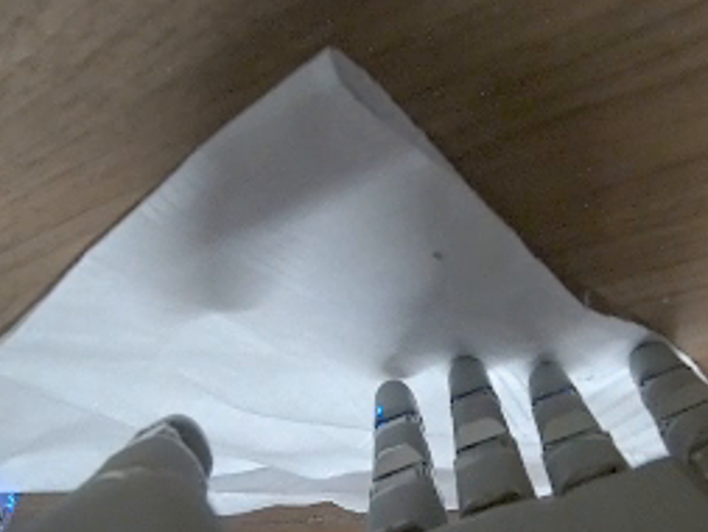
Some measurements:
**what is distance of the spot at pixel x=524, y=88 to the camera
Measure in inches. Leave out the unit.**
4.5

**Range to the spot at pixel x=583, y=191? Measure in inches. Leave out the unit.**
5.3

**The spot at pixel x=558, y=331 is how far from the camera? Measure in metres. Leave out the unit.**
0.162

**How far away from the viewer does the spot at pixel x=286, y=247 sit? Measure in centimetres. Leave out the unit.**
14.8

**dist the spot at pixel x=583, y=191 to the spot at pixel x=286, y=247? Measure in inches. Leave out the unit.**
2.7

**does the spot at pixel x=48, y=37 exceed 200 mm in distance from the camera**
no

